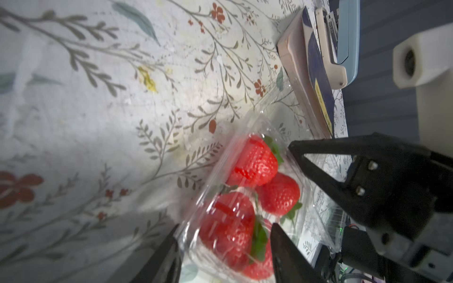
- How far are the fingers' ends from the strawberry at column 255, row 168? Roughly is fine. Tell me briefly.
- Something like 4 centimetres.
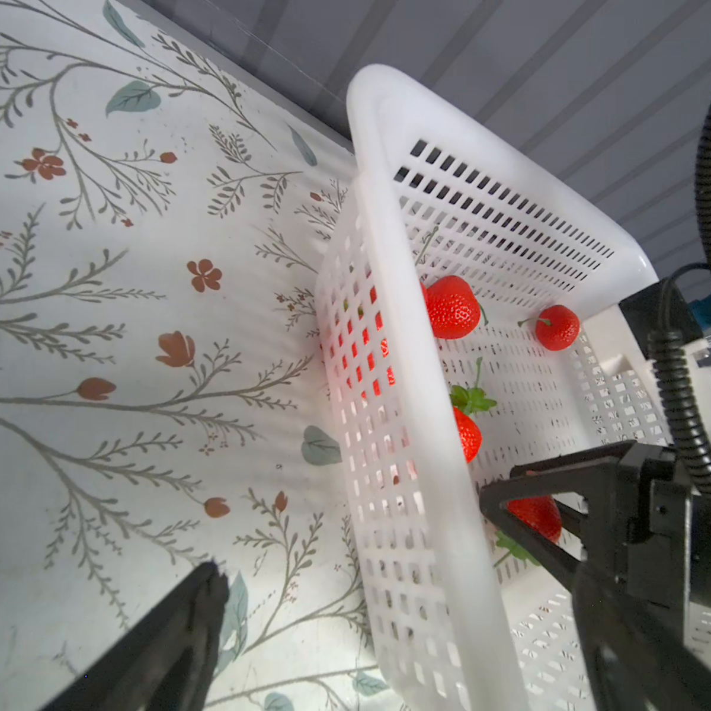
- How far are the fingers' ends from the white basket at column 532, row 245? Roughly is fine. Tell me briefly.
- Something like 24 centimetres.
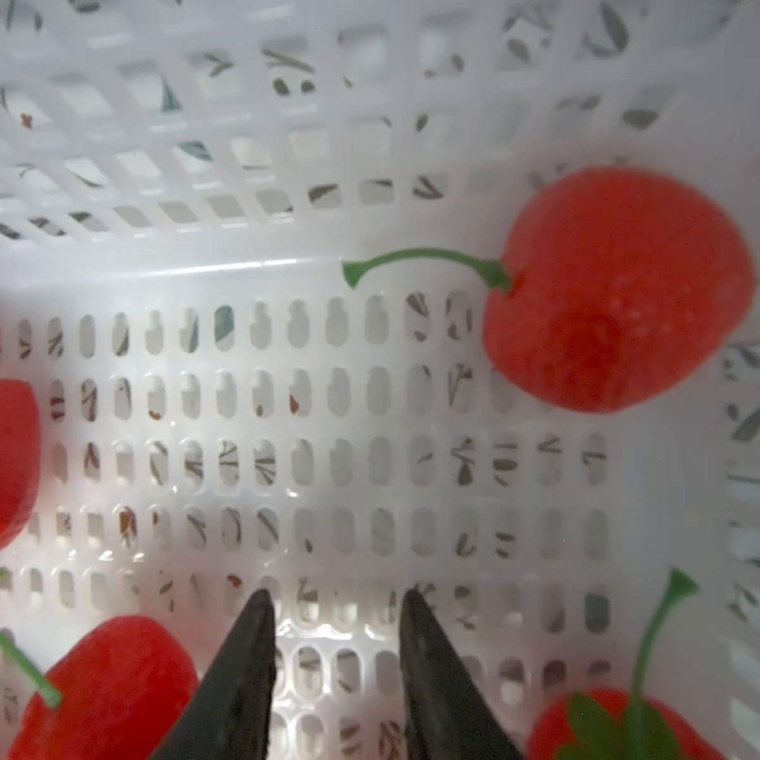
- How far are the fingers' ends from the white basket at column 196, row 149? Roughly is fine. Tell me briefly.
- Something like 9 centimetres.
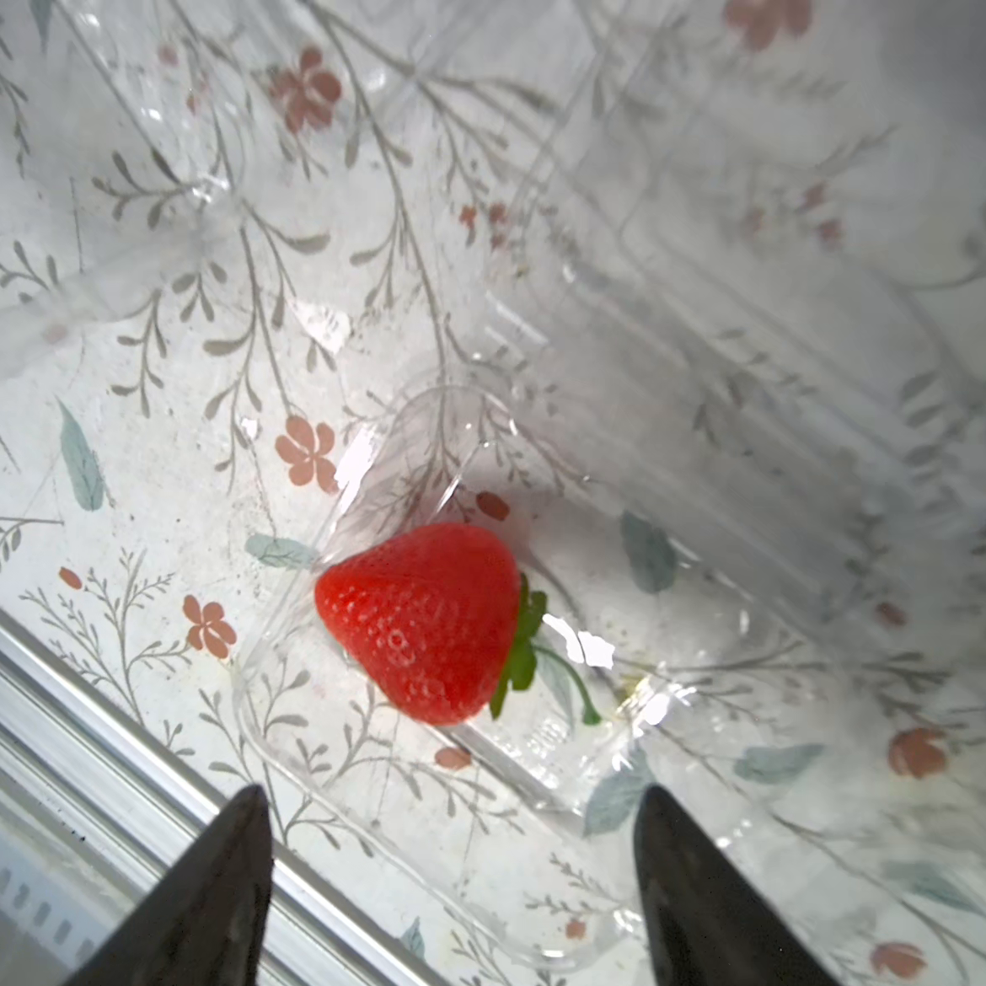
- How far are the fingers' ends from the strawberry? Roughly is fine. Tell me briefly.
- Something like 3 centimetres.
